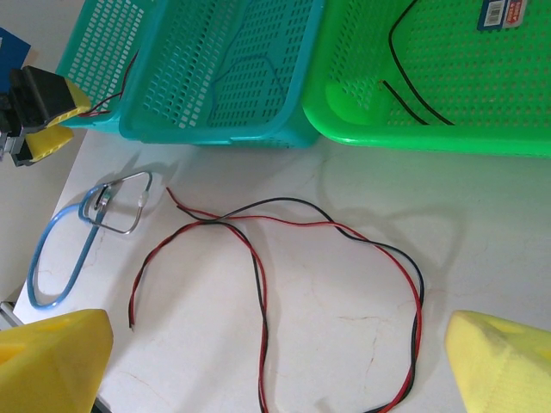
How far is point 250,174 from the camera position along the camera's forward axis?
421 millimetres

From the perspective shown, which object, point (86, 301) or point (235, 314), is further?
point (86, 301)

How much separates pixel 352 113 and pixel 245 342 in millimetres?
256

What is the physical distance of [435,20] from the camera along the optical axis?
343mm

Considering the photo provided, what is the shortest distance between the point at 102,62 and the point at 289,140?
0.49 metres

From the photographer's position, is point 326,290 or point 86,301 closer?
point 326,290

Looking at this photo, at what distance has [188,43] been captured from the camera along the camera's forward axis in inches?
18.62

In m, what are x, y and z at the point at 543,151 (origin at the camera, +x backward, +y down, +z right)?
(-0.184, -0.031, 0.149)

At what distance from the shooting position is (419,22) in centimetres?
35.2

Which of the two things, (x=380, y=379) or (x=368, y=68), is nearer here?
(x=380, y=379)

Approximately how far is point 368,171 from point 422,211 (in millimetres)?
66

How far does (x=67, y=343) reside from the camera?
77mm

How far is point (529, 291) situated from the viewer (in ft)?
0.80

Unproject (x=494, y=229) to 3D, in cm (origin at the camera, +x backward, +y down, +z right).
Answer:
(-26.7, 1.8, 17.6)

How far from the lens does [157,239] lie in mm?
478

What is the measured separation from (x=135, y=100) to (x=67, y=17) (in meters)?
0.44

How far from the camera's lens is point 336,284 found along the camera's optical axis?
1.057 ft
